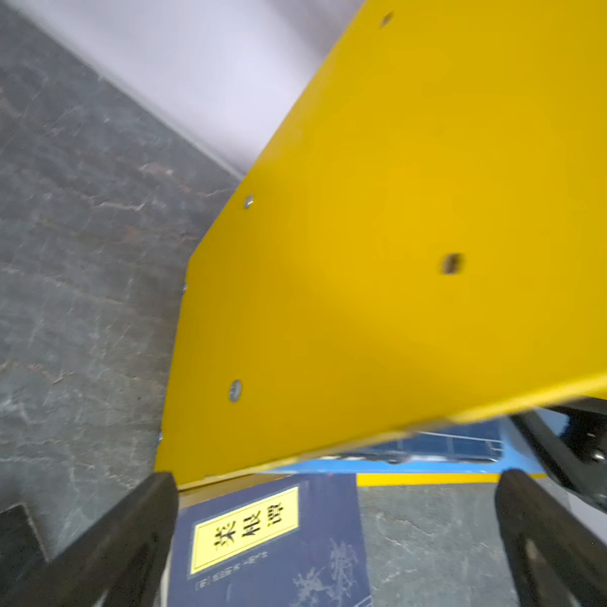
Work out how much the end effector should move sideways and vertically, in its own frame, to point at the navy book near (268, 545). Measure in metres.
0.047 m to the left, then 0.195 m down
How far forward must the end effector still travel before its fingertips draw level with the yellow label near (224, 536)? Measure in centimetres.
8.7 cm
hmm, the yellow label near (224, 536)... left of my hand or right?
Left
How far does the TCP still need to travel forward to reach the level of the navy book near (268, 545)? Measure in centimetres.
9.9 cm
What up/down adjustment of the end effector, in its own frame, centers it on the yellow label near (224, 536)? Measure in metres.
0.165 m down
